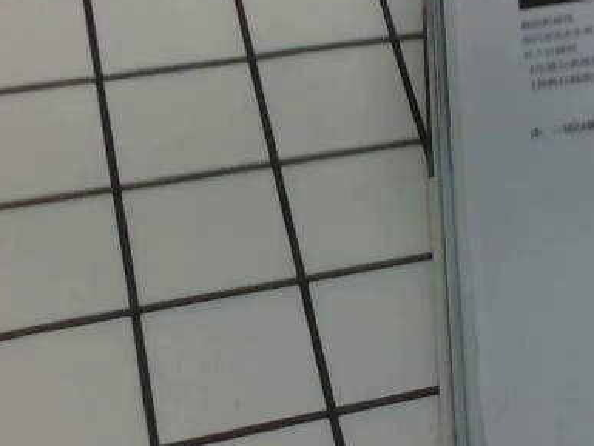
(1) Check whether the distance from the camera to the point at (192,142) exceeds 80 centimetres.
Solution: nope
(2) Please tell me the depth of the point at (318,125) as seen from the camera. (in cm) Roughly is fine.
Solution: 34
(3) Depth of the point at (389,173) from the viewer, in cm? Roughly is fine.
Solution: 33
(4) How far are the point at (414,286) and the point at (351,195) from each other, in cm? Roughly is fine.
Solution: 4
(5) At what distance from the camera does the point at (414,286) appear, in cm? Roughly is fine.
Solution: 31
